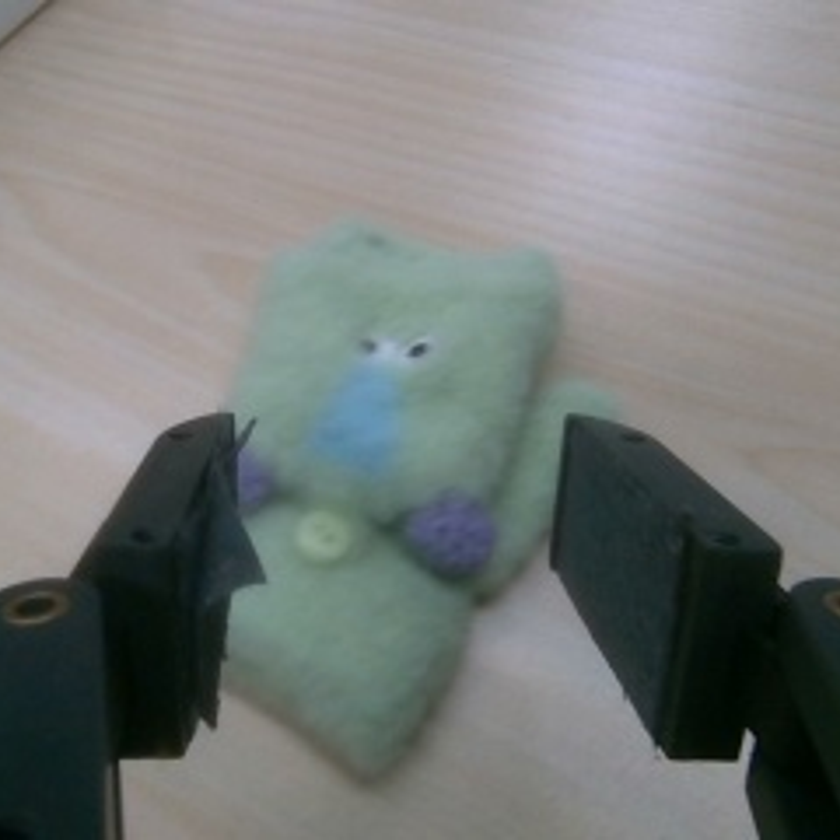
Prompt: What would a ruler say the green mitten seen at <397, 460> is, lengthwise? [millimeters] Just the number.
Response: 108

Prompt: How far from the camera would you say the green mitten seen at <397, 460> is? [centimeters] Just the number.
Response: 15.0

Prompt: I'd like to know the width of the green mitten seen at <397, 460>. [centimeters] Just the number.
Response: 6.6

